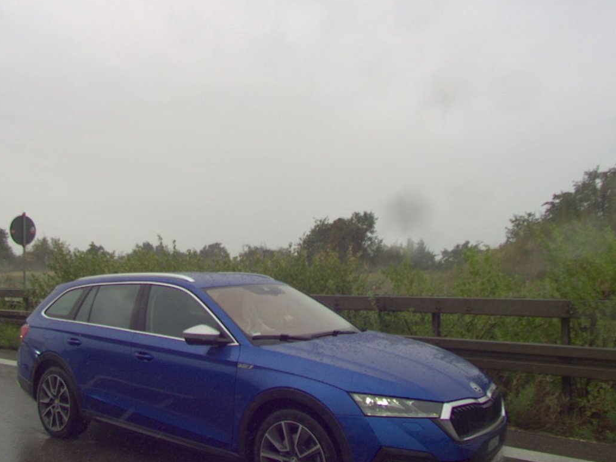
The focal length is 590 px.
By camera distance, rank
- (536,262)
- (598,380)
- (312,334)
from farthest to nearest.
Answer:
(536,262) > (598,380) > (312,334)

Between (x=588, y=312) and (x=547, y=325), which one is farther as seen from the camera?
(x=547, y=325)

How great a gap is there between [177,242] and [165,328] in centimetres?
614

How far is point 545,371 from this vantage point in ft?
20.3

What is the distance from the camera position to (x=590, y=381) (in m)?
6.69

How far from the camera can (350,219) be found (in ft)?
264

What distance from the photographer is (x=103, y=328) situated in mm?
5819

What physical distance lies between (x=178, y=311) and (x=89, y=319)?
1.80 meters

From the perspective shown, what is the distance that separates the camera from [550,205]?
71.8 metres

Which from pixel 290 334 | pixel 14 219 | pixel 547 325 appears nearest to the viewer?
pixel 290 334

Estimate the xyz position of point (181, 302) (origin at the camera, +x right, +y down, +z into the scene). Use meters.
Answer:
(-0.98, 0.53, 4.47)

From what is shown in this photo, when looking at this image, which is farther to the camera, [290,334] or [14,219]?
[14,219]

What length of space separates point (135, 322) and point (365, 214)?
76.6 m

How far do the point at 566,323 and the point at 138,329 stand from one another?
4.31 m

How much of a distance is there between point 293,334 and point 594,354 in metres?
3.26

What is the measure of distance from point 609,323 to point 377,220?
74.0 meters

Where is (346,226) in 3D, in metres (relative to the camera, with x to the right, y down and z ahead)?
(4.80, -0.51, 79.39)

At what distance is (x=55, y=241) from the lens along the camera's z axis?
37.0ft

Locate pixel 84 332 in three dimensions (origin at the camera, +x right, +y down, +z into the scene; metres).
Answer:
(-1.93, 0.85, 4.91)

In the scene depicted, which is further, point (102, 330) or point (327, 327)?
point (327, 327)

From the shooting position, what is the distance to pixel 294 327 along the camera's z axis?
15.2 ft

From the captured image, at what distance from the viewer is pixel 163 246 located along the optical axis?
33.2 feet

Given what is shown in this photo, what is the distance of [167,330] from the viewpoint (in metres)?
4.17
